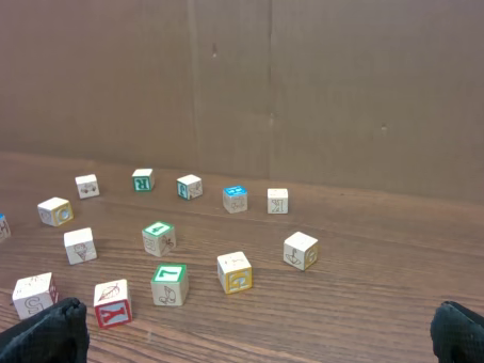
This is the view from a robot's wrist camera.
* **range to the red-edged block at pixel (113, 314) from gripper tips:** 11.1 inches
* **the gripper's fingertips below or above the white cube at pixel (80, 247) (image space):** below
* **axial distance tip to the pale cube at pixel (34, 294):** 7.2 inches
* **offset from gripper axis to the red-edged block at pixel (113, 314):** 5.7 inches left / 6.6 inches down
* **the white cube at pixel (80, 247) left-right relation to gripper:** left
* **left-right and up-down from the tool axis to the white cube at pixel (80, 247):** 8.9 inches left / 6.3 inches down
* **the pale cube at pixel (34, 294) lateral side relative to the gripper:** left
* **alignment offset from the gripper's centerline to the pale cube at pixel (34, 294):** 8.8 inches left / 6.1 inches down
